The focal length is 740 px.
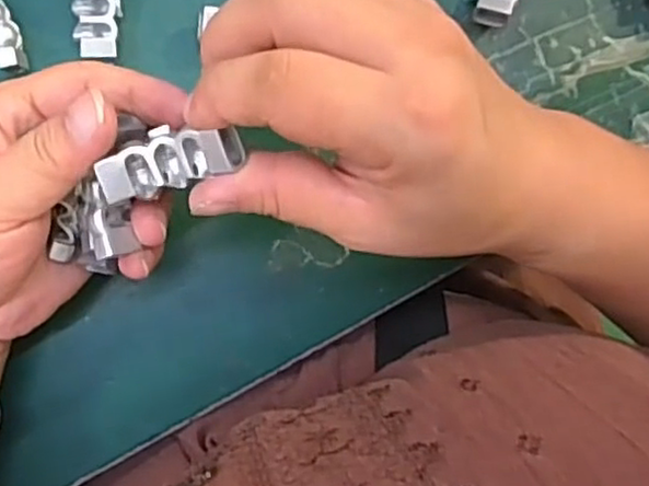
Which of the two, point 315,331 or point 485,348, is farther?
point 315,331

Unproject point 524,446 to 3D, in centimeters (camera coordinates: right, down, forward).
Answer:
(5.6, 5.7, 21.4)

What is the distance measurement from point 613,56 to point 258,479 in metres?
0.243

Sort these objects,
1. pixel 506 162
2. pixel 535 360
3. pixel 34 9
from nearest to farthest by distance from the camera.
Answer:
pixel 506 162
pixel 535 360
pixel 34 9

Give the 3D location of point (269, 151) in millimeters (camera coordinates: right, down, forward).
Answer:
(-17, -28, 225)

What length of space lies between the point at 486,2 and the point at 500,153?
136mm

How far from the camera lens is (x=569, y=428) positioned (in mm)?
217

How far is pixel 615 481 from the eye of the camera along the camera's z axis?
20.0 centimetres

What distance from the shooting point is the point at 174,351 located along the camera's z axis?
312 millimetres

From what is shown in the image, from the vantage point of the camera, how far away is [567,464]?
206 mm

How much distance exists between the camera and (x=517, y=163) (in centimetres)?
22.0

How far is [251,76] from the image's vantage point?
192 millimetres

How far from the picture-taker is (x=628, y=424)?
0.712 ft

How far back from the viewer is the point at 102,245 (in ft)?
0.782

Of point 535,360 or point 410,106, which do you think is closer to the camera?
point 410,106

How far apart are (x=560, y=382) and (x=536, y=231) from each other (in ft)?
0.156

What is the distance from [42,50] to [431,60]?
0.621 feet

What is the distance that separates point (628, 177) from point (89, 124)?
0.173m

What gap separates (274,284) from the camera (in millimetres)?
318

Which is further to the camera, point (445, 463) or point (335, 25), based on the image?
point (445, 463)

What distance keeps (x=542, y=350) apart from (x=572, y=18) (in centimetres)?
16.2

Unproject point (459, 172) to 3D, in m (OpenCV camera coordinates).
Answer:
(0.036, -0.019, 0.202)

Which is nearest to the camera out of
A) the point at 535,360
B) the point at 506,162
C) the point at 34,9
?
the point at 506,162
